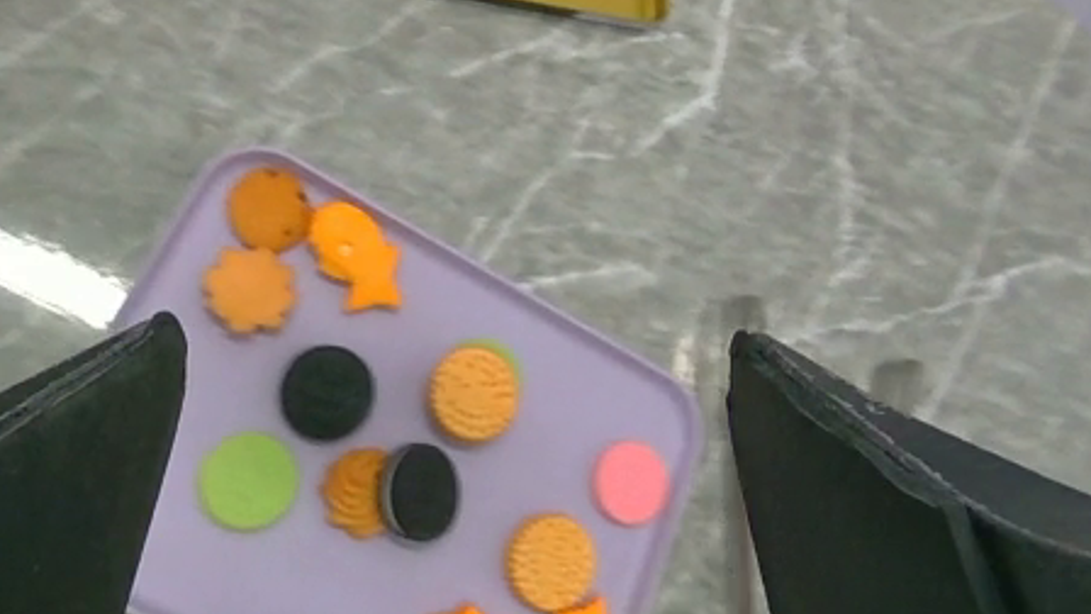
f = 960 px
which way does the orange round cookie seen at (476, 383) move in the image to get to the purple tray seen at (303, 603), up or down?
down
Please say whether the purple tray seen at (303, 603) appears left or right of the orange round cookie in the photo.
left
Can you tell me if the orange round cookie is too wide for a gripper that opens to 9cm? (Y/N)
N
